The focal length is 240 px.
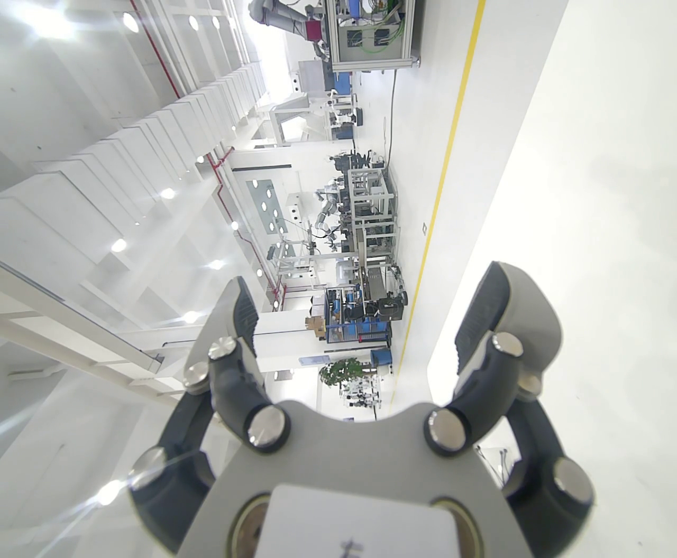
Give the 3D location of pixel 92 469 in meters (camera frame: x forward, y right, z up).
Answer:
(5.513, -6.320, -4.950)

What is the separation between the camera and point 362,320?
5.835 meters

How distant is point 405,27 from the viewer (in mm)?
2324

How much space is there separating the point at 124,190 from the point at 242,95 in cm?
727.4

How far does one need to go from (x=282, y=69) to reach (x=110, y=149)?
308.62 inches

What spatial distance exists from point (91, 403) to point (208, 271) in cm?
558.2

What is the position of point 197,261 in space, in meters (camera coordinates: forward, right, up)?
(10.305, -7.090, -0.005)

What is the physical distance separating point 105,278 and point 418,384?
949.8cm

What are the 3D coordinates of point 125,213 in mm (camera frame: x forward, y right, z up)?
(7561, -7504, 1541)

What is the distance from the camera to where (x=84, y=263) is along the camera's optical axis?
6387 millimetres

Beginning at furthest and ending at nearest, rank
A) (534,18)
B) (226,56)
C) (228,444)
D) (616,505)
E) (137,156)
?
(226,56) > (228,444) > (137,156) > (534,18) > (616,505)

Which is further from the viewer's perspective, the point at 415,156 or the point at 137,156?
the point at 137,156

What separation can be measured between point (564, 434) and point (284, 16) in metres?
3.730

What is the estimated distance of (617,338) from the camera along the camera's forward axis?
8.35 inches

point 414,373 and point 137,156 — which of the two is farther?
point 137,156

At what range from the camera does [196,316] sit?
8.937 meters

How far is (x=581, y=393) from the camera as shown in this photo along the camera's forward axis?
0.828ft

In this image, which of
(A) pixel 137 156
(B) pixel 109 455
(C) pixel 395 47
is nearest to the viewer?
(C) pixel 395 47

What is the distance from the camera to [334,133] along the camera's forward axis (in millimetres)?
11237

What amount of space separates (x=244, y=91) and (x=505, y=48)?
45.730ft

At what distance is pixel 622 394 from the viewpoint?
0.691 feet

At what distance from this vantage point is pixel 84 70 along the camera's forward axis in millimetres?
7050

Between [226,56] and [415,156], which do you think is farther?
[226,56]
